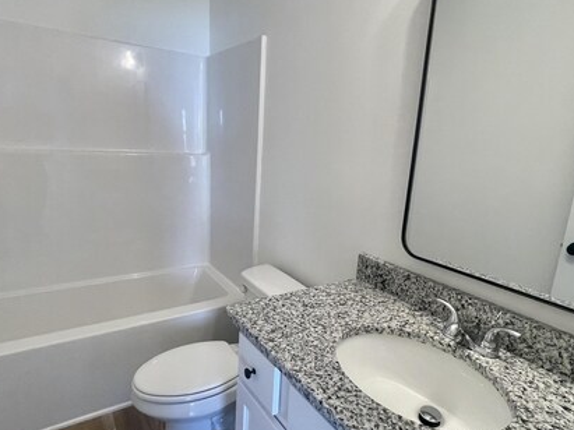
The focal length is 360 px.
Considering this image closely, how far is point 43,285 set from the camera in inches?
87.9

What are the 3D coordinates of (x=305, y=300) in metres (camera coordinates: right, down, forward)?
(0.06, 0.27, 1.11)

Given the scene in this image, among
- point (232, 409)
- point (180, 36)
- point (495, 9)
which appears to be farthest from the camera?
point (180, 36)

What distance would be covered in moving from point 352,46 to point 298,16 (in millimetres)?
413

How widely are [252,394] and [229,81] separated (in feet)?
5.82

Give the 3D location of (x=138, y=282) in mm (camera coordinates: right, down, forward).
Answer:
(-1027, 476, 2516)

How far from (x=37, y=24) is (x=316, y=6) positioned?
1.59 m

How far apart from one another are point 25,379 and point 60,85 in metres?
1.57

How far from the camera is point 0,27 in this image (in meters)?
1.95

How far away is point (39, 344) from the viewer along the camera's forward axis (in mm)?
1577

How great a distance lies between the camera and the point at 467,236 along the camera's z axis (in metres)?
1.03

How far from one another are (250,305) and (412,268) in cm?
54

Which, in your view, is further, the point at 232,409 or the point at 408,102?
the point at 232,409

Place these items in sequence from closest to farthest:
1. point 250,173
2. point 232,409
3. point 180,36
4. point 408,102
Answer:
point 408,102
point 232,409
point 250,173
point 180,36

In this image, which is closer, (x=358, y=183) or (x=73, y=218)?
(x=358, y=183)

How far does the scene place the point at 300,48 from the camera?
1589mm

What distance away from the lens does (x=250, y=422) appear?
1.02m

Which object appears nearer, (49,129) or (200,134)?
(49,129)

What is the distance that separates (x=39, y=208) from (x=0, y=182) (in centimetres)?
23

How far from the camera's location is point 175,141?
2.52 m

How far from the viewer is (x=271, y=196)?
6.21 feet

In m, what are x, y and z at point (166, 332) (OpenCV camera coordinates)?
(-0.62, 0.62, 1.86)

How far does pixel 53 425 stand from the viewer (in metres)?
1.66
